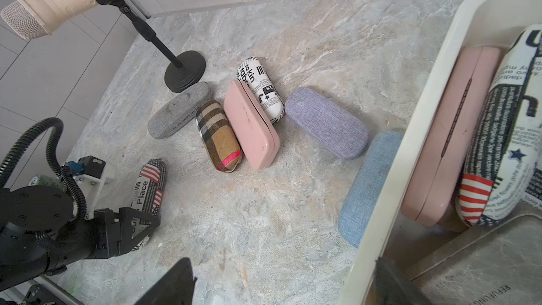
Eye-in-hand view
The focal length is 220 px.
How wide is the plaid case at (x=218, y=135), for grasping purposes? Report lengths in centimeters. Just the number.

6.3

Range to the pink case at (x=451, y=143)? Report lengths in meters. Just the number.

0.186

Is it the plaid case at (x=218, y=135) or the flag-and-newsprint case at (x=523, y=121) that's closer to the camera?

flag-and-newsprint case

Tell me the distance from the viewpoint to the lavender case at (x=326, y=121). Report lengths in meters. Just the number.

0.362

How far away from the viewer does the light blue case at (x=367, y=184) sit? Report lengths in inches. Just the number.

11.7

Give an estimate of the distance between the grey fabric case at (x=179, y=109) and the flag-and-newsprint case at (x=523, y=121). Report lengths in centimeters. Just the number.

52.0

